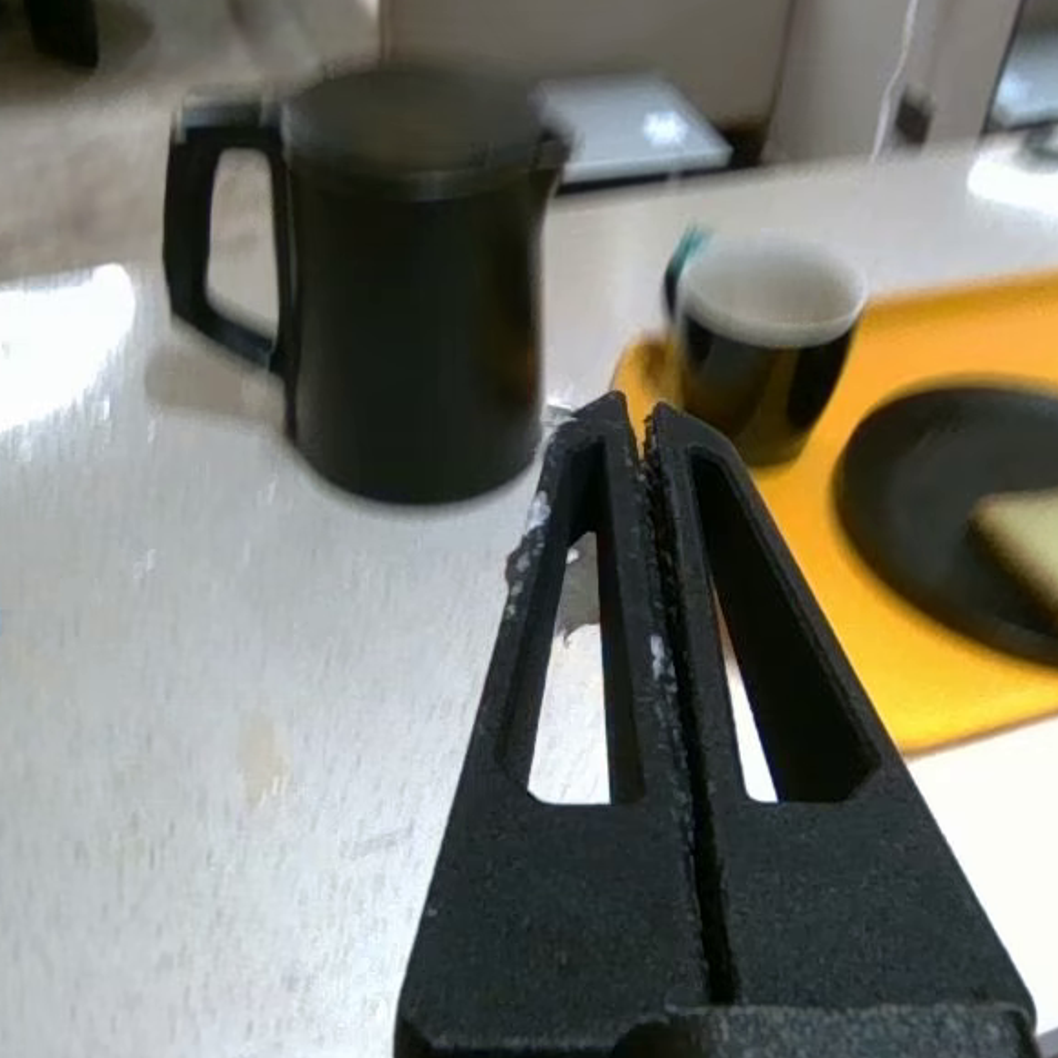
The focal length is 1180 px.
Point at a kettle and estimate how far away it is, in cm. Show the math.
Location: (416, 283)
Edges: (333, 484), (378, 63)
Span in pixels = √((378 − 333)² + (484 − 63)²) = 423 px
True span ≈ 20.4 cm
Depth = focal length × true span ÷ span in pixels = 1180 × 20.4 ÷ 423 = 56.9 cm
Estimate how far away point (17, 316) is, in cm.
70.9
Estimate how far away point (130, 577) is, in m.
0.560
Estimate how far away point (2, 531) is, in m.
0.577
